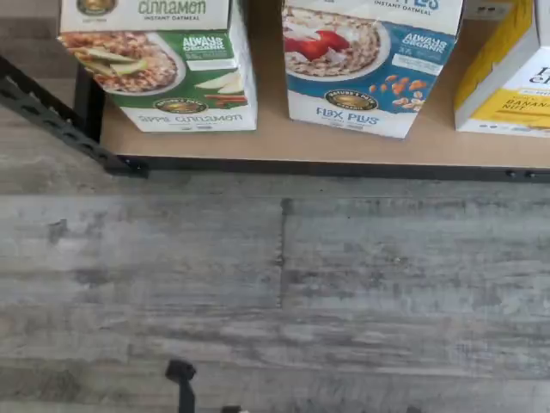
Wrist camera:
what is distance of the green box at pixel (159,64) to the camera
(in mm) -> 407
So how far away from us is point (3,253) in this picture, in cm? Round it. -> 65
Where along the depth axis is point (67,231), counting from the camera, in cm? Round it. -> 64
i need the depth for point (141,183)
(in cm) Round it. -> 65
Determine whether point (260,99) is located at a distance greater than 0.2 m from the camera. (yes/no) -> yes
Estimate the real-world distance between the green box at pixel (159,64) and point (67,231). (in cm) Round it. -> 32
